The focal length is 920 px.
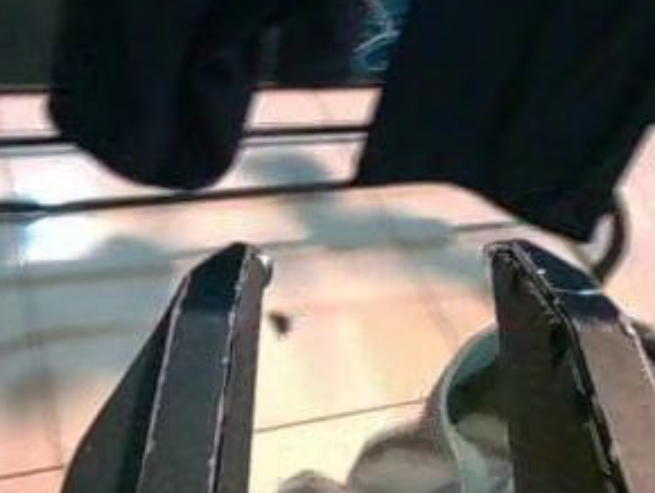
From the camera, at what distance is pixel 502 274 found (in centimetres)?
9.6

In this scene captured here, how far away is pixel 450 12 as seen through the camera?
3.324ft

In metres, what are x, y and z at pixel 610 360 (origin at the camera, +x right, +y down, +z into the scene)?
(0.026, 0.010, 0.085)

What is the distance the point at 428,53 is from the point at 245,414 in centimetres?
100.0

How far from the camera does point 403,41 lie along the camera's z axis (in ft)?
3.43

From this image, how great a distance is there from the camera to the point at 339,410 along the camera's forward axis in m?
1.07

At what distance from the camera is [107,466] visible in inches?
3.06

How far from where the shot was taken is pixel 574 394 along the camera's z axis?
0.08 m

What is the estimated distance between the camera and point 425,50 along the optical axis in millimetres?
1047

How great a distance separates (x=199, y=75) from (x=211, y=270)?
0.76 metres

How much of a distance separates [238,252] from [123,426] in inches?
0.93

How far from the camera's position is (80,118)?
0.93 meters

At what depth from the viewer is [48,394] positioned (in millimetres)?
980

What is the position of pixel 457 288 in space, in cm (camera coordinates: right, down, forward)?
(17.7, 5.4, 126.1)

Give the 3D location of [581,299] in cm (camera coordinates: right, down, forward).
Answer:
(2.5, 0.5, 9.0)

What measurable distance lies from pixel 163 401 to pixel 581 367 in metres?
0.04
